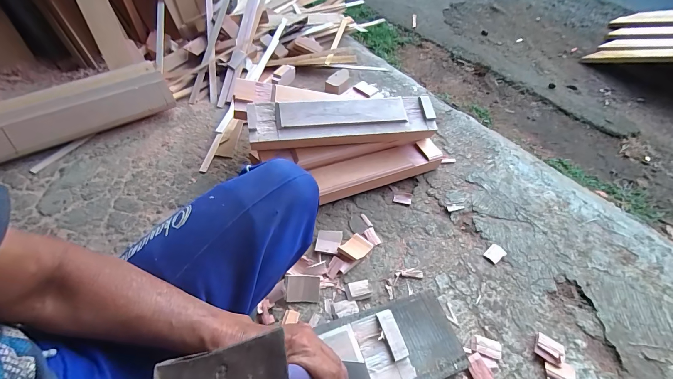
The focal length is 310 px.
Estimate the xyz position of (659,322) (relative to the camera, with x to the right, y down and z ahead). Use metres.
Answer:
(0.695, 0.287, 0.676)

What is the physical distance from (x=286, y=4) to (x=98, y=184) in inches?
42.14

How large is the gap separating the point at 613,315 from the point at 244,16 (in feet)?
4.519

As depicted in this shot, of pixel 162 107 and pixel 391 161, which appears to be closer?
pixel 391 161

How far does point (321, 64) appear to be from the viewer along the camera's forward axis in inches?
47.58

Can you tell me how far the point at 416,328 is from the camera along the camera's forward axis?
0.590 m

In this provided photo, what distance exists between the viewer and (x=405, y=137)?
2.818 ft

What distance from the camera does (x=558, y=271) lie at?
744 mm

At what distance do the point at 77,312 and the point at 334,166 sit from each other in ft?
2.034

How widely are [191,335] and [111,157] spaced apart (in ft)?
2.541

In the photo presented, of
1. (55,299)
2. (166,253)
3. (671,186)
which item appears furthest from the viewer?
(671,186)

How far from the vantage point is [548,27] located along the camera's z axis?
6.712 feet

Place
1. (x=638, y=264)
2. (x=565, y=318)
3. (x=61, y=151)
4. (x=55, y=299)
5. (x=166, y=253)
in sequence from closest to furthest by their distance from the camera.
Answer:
(x=55, y=299) < (x=166, y=253) < (x=565, y=318) < (x=638, y=264) < (x=61, y=151)

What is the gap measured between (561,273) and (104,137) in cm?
128.2

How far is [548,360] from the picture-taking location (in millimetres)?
611

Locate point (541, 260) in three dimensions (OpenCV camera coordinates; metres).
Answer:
(0.496, 0.172, 0.760)

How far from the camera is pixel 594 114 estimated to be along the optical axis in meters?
1.296

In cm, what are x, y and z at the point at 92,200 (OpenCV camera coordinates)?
(-62.7, 2.9, 80.7)

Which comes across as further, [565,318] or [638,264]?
[638,264]

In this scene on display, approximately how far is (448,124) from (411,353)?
30.14 inches

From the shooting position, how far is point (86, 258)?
328 millimetres

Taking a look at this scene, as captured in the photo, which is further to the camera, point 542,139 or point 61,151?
point 542,139

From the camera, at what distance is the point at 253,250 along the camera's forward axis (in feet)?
1.351
